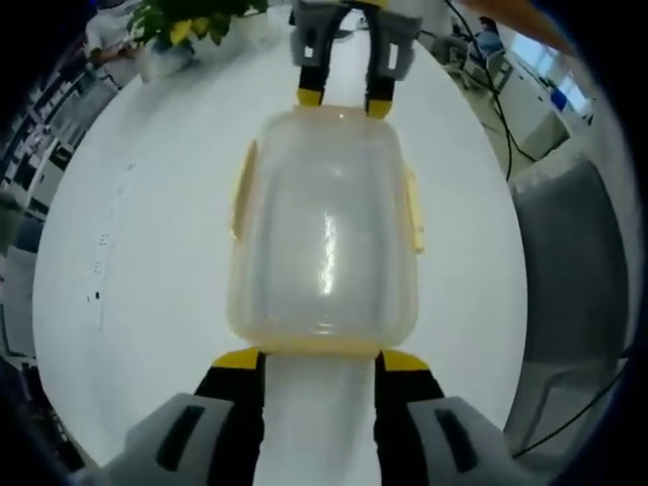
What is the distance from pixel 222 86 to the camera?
27.5 centimetres

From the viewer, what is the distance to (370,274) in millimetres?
155

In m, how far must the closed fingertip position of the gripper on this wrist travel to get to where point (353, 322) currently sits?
0.035

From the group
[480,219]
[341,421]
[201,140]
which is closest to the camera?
[341,421]

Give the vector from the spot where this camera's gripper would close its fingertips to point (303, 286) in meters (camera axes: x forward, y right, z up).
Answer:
(0.028, -0.010, 0.025)

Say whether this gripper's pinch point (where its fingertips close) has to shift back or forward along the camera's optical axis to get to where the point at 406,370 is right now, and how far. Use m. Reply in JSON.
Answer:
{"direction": "back", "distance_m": 0.044}

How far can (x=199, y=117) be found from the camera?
24.8 cm

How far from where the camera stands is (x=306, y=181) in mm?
172

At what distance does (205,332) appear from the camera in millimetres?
166

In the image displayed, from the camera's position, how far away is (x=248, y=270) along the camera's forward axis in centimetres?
16.0

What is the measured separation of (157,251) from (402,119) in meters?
0.353

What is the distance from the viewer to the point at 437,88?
0.923 ft

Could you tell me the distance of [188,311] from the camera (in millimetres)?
171

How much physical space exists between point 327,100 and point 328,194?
0.188 meters

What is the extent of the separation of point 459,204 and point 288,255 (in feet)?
0.656

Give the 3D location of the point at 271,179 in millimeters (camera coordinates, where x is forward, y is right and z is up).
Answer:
(175, -42, 62)

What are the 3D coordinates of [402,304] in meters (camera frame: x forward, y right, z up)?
(0.156, 0.065, -0.042)

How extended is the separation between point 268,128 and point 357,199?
15.9 cm

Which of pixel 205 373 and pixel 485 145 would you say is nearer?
pixel 205 373

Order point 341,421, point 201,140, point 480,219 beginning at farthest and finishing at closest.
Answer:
point 201,140 → point 480,219 → point 341,421

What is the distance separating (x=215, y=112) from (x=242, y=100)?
0.046 metres

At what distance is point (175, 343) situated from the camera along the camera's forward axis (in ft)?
0.529

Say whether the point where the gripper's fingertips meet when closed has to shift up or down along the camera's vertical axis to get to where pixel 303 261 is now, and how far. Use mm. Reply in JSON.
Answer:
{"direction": "up", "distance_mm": 43}

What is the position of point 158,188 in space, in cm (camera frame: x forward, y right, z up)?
(21.1, -21.1, 8.1)

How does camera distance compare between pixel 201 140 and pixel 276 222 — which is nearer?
pixel 276 222

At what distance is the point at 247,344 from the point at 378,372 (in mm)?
121
